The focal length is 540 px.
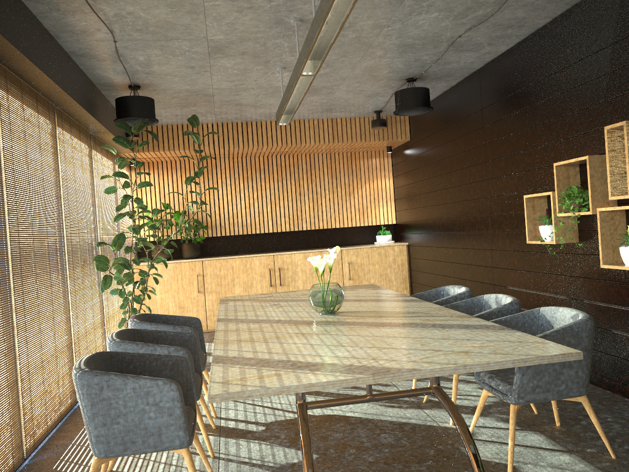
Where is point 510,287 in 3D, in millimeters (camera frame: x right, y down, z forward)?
(2321, 614, 6442)

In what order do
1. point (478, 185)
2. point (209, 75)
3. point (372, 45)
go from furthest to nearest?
point (478, 185)
point (209, 75)
point (372, 45)

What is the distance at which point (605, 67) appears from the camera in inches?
181

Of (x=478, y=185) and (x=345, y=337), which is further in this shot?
(x=478, y=185)

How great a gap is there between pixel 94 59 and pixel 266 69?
183 centimetres

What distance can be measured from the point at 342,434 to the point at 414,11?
3.66 m

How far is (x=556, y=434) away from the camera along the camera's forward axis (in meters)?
3.99

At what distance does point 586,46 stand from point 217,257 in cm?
649

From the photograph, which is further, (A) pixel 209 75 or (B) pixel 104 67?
(A) pixel 209 75

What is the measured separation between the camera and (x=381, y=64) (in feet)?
20.9

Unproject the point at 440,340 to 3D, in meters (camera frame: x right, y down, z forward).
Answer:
(0.73, 0.60, 3.16)

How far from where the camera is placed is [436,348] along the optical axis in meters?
2.97

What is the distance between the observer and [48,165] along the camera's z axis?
5197 mm

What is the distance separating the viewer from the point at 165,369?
3663 millimetres

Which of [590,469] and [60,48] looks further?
[60,48]

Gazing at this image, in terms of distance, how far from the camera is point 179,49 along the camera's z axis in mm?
5384

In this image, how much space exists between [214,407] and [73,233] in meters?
2.44

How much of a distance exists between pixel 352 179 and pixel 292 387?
8.23 meters

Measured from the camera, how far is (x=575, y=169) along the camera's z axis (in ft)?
16.5

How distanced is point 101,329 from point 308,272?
3.90 m

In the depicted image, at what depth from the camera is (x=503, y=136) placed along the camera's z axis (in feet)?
20.8

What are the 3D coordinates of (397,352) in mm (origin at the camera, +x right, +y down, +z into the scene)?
(448, 627, 2933)

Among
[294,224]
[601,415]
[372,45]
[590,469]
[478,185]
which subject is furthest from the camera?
[294,224]
